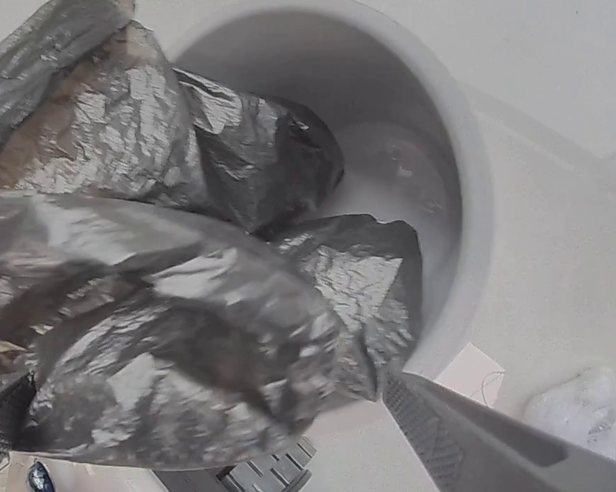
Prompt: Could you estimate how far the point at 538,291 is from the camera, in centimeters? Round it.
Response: Around 32 centimeters.

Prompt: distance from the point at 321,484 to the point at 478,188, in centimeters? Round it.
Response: Around 44 centimeters.

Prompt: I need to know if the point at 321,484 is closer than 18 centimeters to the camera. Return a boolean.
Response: False

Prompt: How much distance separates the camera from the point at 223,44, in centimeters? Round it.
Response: Around 19 centimeters.

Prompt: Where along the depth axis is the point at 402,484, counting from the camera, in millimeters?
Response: Around 386 millimeters.

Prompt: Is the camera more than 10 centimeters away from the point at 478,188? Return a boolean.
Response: True

